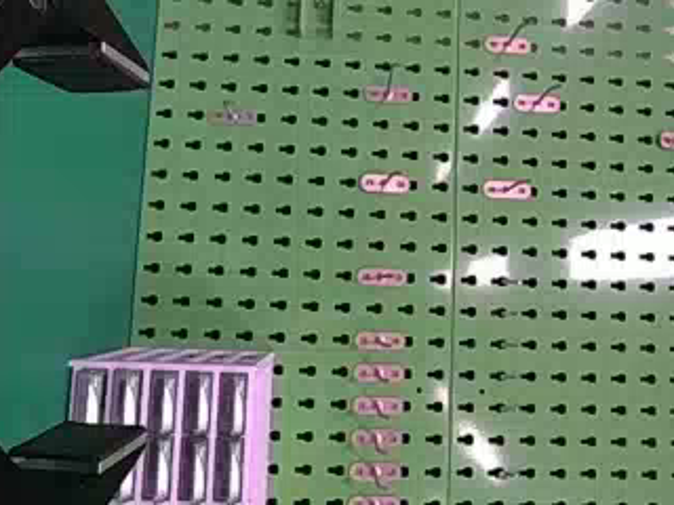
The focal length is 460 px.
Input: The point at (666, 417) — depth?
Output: Seen from the camera, the point at (666, 417) lies at a depth of 69.3 cm.
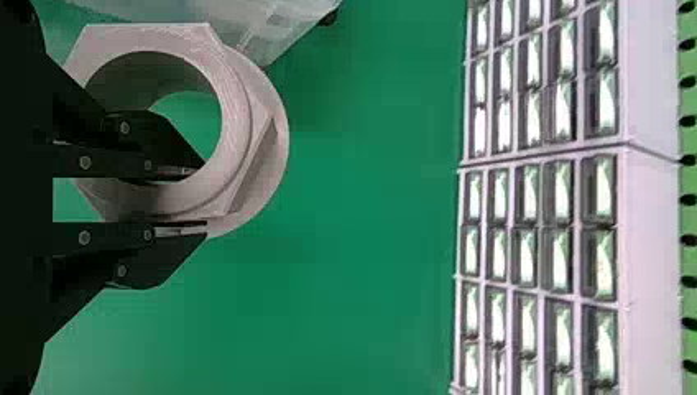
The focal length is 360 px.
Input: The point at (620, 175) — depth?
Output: Seen from the camera, the point at (620, 175) lies at a depth of 36.7 cm.
